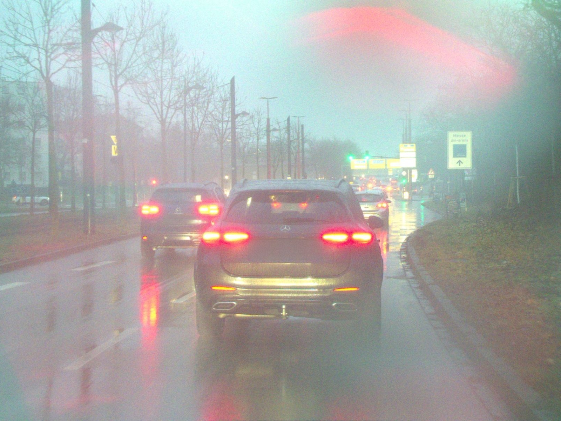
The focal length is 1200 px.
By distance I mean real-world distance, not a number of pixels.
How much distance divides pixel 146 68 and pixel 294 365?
36771mm

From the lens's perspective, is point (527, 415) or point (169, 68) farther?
point (169, 68)

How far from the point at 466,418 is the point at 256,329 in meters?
2.06

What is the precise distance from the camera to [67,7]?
31.2 meters

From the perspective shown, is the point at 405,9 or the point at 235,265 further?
the point at 405,9

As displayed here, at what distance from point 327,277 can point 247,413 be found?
143cm

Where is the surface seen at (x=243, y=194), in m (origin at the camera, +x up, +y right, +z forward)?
(0.15, -0.34, 11.01)

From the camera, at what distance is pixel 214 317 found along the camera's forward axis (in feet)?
36.2

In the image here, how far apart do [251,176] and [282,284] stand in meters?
1.02

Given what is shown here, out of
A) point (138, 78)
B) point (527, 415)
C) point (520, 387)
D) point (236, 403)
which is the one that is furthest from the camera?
point (138, 78)

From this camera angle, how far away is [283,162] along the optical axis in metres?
11.1

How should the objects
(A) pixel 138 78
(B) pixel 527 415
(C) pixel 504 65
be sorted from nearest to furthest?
(B) pixel 527 415
(A) pixel 138 78
(C) pixel 504 65

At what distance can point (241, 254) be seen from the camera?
434 inches

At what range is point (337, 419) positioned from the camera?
10.8 metres

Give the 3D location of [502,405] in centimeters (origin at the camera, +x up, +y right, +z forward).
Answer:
(-139, 160, 862)

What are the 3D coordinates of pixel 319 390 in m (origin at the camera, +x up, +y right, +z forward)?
(-1.62, 0.35, 10.90)

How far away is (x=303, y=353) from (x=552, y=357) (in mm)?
2268

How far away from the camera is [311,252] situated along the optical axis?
1098cm

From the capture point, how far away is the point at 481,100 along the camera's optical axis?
53.7 meters

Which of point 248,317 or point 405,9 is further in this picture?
point 405,9

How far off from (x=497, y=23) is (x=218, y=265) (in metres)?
44.2

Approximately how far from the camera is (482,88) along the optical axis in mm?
53626

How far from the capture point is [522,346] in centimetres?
1066
